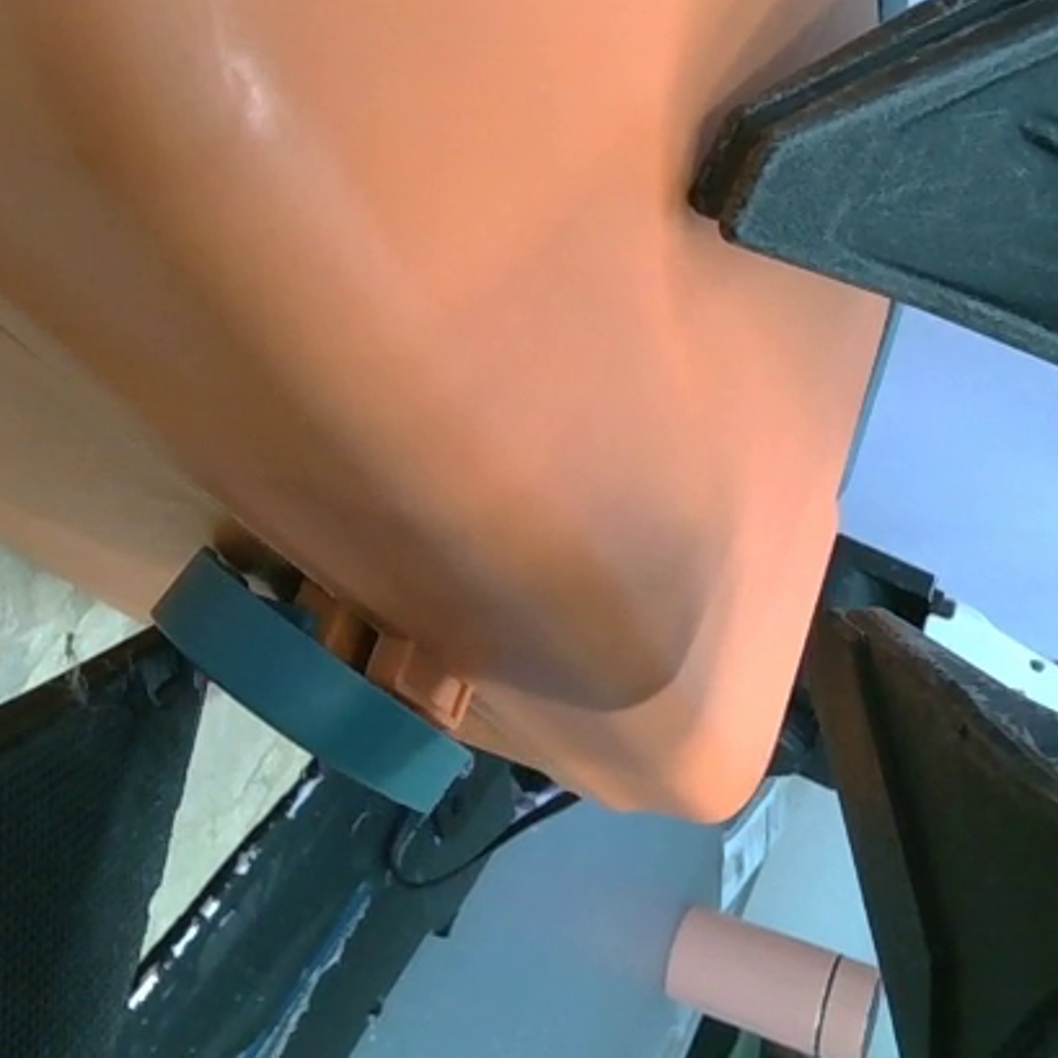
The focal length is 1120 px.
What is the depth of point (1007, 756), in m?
0.095
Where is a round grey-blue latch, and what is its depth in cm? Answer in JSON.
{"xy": [257, 655], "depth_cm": 12.2}
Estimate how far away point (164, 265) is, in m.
0.068
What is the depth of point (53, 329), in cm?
7.5
